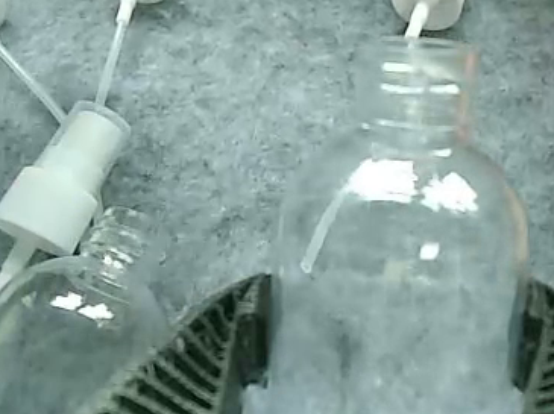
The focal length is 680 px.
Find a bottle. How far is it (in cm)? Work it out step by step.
Location: (401, 254)
Edge pixels: (277, 277), (514, 295)
Size in the image = √((514 - 277)² + (295 - 277)²) = 238 px
True size ≈ 4.0 cm
Distance = focal length × true size / size in the image = 680 × 4.0 / 238 = 11.4 cm
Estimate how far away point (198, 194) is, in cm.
20.2
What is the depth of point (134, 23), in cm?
24.1
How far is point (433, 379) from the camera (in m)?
0.110
